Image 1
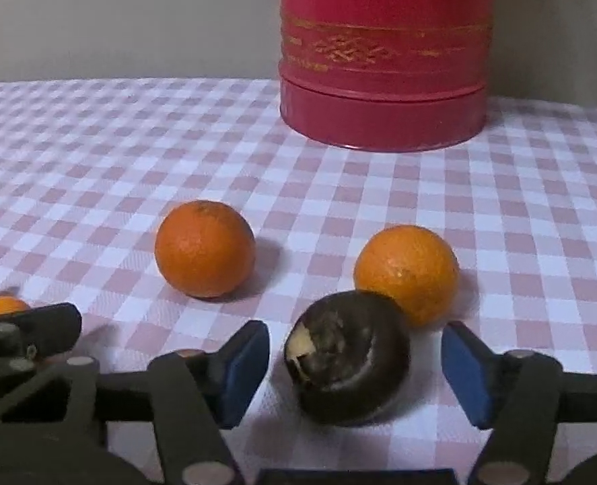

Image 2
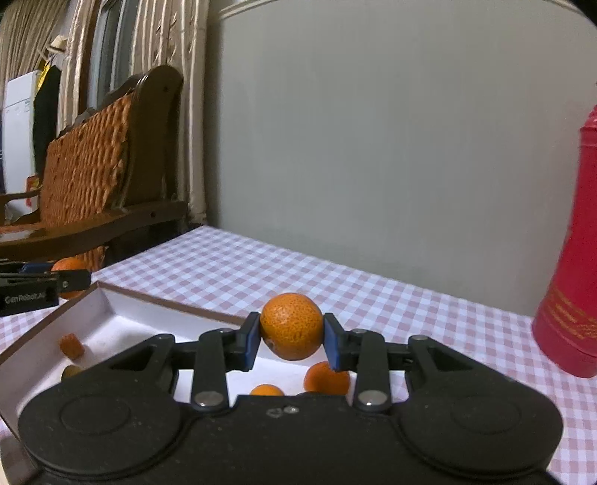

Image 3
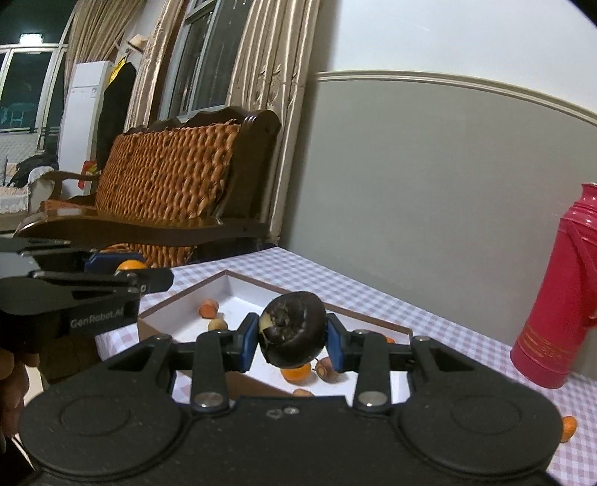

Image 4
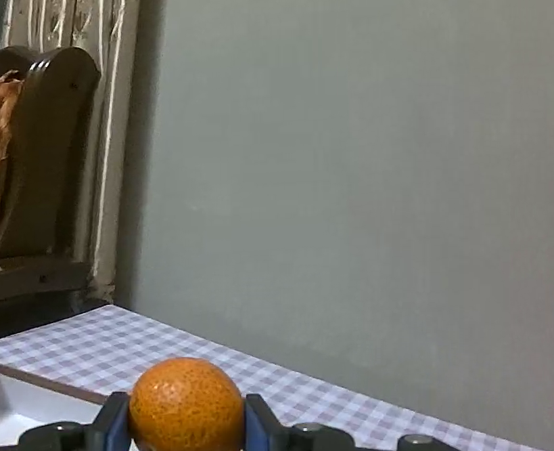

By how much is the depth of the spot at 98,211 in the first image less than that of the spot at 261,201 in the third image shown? 56.5cm
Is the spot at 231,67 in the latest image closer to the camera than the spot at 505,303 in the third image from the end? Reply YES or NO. NO
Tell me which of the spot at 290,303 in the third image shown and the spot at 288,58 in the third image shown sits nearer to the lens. The spot at 290,303 in the third image shown
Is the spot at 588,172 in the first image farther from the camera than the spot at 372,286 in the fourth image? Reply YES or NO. NO
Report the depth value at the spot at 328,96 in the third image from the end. Around 43.4cm
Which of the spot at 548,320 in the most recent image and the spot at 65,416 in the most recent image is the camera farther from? The spot at 548,320 in the most recent image
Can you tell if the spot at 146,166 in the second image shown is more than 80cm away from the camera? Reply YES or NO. NO
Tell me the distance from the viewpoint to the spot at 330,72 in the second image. Around 41.4cm
